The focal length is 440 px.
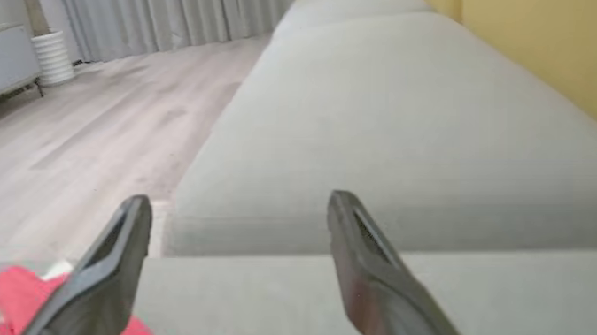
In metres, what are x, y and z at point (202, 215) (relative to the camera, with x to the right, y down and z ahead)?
(-0.113, 0.056, 0.503)

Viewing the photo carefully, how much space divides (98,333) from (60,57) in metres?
3.408

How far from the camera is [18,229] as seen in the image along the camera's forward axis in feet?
3.844

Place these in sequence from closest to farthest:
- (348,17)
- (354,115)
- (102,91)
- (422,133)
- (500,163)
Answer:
(500,163) < (422,133) < (354,115) < (348,17) < (102,91)

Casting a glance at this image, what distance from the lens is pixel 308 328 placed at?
0.275m

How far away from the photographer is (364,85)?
732 mm

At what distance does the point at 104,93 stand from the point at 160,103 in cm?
65.2

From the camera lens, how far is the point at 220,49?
10.725 feet

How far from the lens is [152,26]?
3509mm

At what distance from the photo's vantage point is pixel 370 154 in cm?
53.2

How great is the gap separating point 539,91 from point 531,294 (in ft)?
1.496

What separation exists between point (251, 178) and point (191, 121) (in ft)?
4.483

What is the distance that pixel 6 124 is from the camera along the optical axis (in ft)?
7.305

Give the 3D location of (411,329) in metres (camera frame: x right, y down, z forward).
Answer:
(0.018, 0.026, 0.074)

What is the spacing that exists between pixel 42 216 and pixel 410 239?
116.6cm

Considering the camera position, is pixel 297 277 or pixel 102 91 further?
pixel 102 91

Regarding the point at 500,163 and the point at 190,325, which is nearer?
the point at 190,325

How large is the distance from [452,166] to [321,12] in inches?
49.97

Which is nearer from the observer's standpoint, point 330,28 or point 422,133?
point 422,133

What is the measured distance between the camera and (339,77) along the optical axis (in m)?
0.791

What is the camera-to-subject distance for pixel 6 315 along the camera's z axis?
0.983ft

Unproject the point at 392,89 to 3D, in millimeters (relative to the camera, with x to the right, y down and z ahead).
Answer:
(142, -119, 700)

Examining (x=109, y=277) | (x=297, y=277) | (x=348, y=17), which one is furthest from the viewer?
(x=348, y=17)
